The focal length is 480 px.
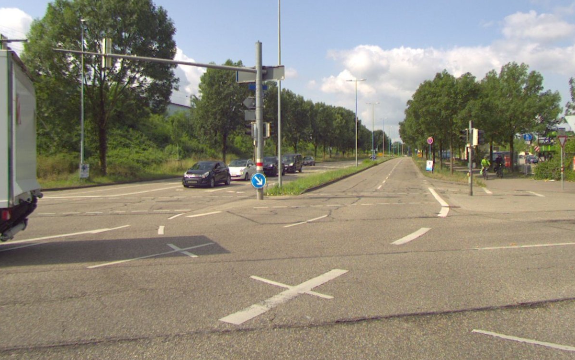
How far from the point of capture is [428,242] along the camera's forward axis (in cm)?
984

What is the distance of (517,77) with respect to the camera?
43.6 m

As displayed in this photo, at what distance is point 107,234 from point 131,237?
830 mm

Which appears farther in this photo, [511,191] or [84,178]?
[84,178]

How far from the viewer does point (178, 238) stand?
1006 cm

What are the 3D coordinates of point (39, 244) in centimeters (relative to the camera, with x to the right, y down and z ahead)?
(-500, 125, 928)

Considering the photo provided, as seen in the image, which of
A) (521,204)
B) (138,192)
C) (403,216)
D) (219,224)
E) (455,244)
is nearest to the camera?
(455,244)

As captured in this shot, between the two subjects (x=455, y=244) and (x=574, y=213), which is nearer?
(x=455, y=244)

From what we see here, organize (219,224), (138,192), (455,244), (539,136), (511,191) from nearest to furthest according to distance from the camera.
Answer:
1. (455,244)
2. (219,224)
3. (138,192)
4. (511,191)
5. (539,136)

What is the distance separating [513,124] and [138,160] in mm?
33807

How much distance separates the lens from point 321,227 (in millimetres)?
11969

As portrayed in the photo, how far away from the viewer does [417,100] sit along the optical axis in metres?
39.5

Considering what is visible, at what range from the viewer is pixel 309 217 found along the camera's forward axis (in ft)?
46.2

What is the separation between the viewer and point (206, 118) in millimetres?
52661

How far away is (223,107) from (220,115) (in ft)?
11.1

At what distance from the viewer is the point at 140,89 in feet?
113

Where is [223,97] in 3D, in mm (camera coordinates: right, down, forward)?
(-7613, -9405, 55462)

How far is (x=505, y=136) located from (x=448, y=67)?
32.9 ft

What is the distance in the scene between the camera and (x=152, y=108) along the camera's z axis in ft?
117

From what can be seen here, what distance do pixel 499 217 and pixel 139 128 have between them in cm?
4675

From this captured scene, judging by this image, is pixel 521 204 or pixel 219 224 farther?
pixel 521 204

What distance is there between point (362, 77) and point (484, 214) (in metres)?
42.5

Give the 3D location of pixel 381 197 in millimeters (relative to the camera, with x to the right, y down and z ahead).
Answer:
(4044, 718, 21084)
